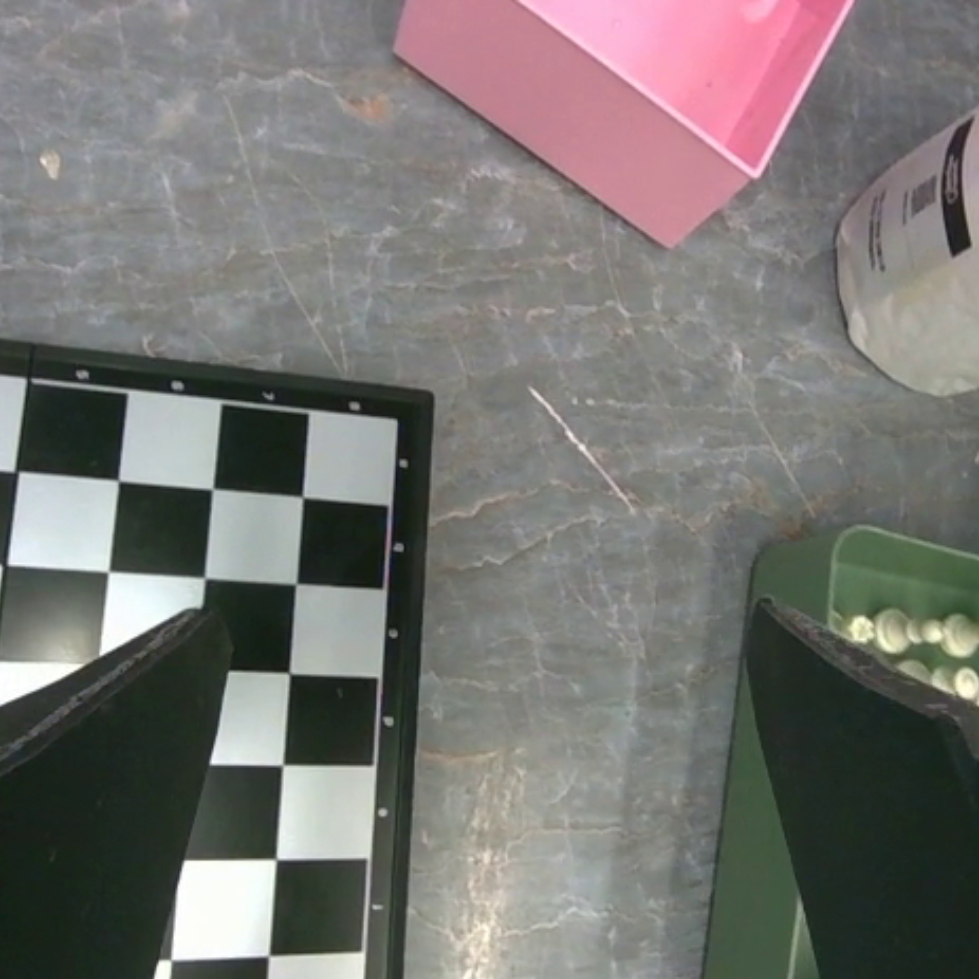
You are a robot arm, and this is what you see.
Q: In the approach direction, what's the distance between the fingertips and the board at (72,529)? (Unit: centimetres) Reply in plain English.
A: 11.2 centimetres in the pointing direction.
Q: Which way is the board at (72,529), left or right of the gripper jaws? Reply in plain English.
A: My answer: left.
